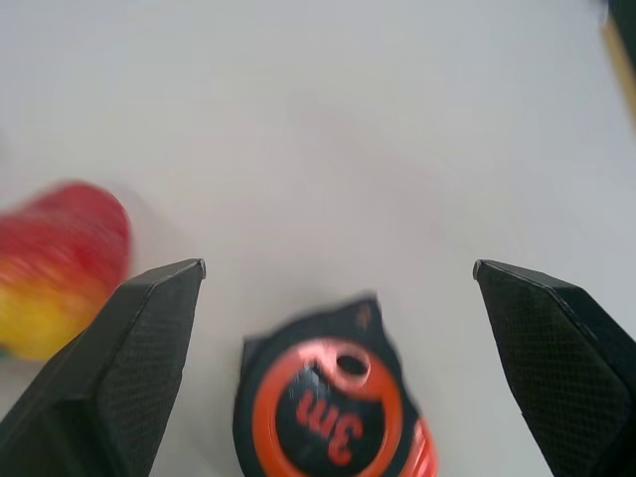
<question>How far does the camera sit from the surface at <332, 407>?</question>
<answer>approx. 120 millimeters</answer>
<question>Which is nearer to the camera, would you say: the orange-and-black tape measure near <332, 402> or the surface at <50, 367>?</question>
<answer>the surface at <50, 367></answer>
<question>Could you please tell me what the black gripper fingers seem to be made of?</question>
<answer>They seem to be made of black plastic or rubber.</answer>
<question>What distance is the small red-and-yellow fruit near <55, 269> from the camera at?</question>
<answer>approx. 118 millimeters</answer>
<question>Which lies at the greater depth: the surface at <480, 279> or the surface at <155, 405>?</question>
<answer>the surface at <480, 279></answer>
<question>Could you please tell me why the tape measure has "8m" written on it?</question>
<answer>The writing on the tape measure actually says "3m", not "8m".</answer>
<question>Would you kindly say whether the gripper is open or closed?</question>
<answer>The gripper is open, with a wide gap between its two fingers.</answer>
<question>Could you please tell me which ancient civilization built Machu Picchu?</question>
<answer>The Inca</answer>
